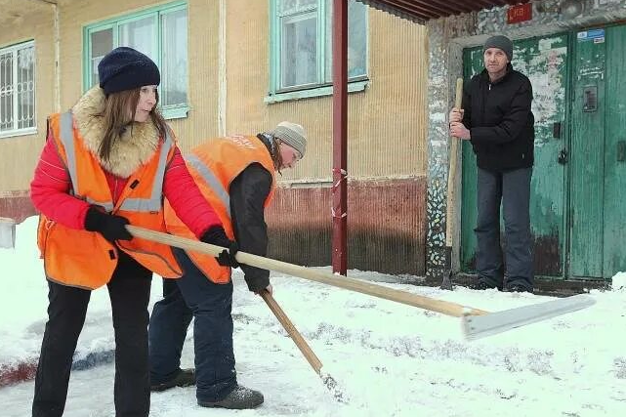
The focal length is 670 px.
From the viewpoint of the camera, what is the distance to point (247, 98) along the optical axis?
8193 mm

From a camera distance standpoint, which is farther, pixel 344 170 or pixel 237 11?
pixel 237 11

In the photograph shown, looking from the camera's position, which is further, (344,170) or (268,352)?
(344,170)

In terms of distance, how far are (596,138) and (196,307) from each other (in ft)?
13.5

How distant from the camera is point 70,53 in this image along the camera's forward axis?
10247mm

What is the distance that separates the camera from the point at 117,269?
252 centimetres

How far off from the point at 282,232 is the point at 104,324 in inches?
135

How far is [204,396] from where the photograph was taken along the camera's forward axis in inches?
122

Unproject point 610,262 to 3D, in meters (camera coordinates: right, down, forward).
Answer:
(2.47, 0.45, 5.79)

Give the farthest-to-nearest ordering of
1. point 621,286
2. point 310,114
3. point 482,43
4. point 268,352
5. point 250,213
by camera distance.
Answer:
point 310,114 → point 482,43 → point 621,286 → point 268,352 → point 250,213

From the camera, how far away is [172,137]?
8.77 ft

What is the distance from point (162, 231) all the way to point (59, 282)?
17.3 inches

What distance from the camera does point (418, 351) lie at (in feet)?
13.2

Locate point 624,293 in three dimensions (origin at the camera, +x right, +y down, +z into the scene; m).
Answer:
(2.16, 0.60, 4.84)

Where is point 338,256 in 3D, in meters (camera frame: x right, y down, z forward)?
(0.22, 0.42, 5.88)

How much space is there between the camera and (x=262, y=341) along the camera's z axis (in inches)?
175

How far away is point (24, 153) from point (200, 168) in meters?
8.83

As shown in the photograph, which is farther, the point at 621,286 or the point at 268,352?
the point at 621,286

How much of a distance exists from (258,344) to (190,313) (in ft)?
3.30

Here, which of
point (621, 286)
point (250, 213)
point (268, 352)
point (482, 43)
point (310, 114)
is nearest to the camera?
point (250, 213)

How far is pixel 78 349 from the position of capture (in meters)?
3.95

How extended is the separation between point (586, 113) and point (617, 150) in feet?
1.34

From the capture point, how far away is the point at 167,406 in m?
3.12
